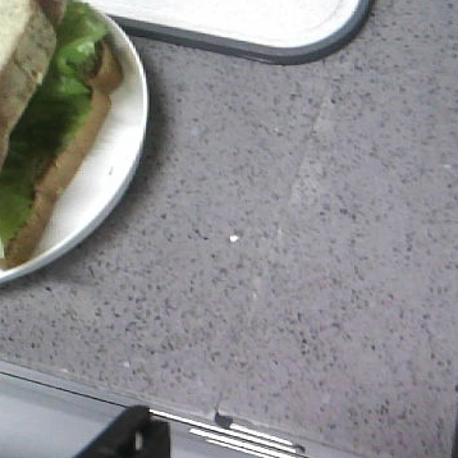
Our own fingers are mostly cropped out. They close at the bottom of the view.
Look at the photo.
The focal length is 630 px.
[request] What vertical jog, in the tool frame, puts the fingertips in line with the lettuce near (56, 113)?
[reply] It's 3.5 centimeters up in the gripper's frame.
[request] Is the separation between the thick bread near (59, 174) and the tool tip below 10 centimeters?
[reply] nope
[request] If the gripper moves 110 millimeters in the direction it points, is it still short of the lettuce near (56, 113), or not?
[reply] yep
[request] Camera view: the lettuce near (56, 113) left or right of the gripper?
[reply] From what I can see, left.
